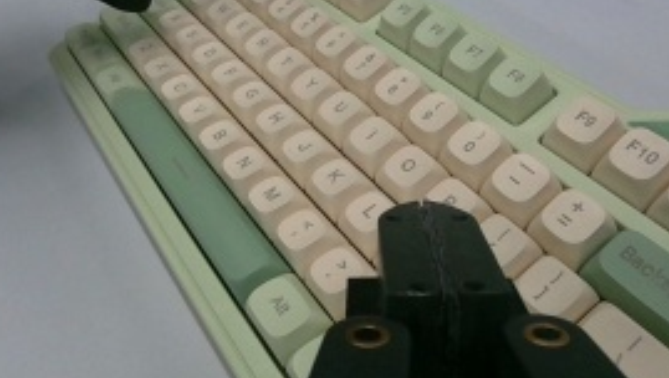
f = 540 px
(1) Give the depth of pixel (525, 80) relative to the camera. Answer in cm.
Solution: The depth is 16.8 centimeters.
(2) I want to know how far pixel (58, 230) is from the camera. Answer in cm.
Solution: Close to 23.0 centimeters.
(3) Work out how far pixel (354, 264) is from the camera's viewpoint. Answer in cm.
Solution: About 15.2 centimeters from the camera.
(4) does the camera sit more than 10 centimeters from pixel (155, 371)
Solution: yep
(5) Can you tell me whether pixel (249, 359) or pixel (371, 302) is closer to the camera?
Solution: Pixel (371, 302) is closest.
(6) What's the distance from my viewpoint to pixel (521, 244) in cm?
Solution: Around 14.0 centimeters.
